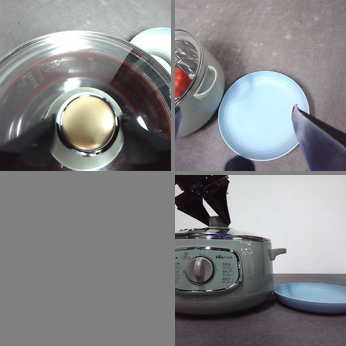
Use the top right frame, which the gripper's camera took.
fingertips to the blue plate at <263, 114>, full move in tool frame pls
Report lengths in millimeters.
61 mm right, then 149 mm down, then 223 mm forward.
